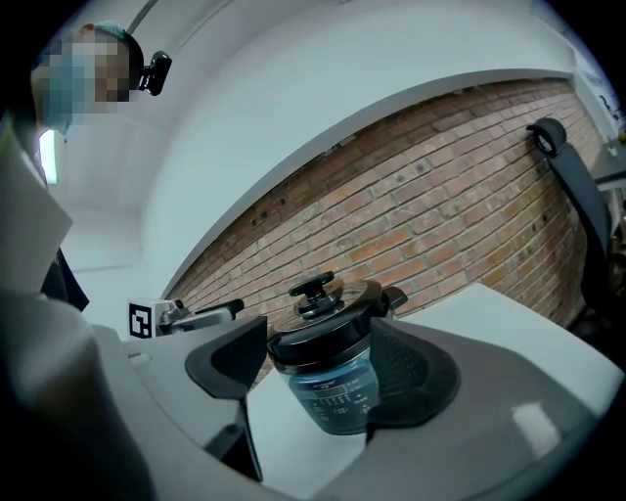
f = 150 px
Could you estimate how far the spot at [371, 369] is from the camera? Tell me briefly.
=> Its depth is about 14.4 centimeters.
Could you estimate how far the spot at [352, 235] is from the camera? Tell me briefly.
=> Its depth is about 52.7 centimeters.
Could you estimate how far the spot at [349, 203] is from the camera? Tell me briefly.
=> Its depth is about 52.4 centimeters.
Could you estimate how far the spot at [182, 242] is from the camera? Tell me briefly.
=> Its depth is about 77.8 centimeters.
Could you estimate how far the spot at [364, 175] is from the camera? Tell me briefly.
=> Its depth is about 49.8 centimeters.
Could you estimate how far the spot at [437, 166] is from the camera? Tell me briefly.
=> Its depth is about 39.6 centimeters.
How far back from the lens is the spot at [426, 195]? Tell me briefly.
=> Looks like 42.1 centimeters.
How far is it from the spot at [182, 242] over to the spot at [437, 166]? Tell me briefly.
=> They're about 137.6 centimeters apart.
